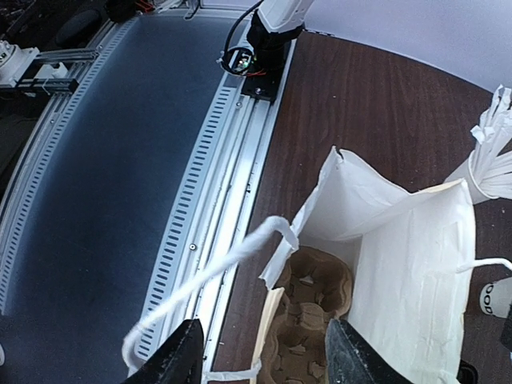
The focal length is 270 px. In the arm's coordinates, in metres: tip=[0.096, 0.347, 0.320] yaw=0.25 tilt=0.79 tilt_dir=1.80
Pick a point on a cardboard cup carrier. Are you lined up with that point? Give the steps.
Cardboard cup carrier: pixel (308, 320)
Where the gripper would land if lowered vertically: (261, 304)
Error right in the image: about 0.054 m
Error up in the image: about -0.018 m
Image right, in the arm's axes = (cos(yaw), sin(yaw)) = (cos(0.25), sin(0.25)) = (0.969, 0.247)
Image up, in the arm's axes = (-sin(yaw), cos(yaw)) = (-0.247, 0.969)
Move = error right * image right + error up * image up = 0.054 * (0.969, 0.247) + (-0.018) * (-0.247, 0.969) = (0.057, -0.004) m
New position = tip + move = (0.096, 0.347) + (0.057, -0.004) = (0.153, 0.343) m
Distance to move = sqrt(0.057^2 + (-0.004)^2) = 0.057 m
Lined up (within 0.02 m)? 0.057 >= 0.02, so no
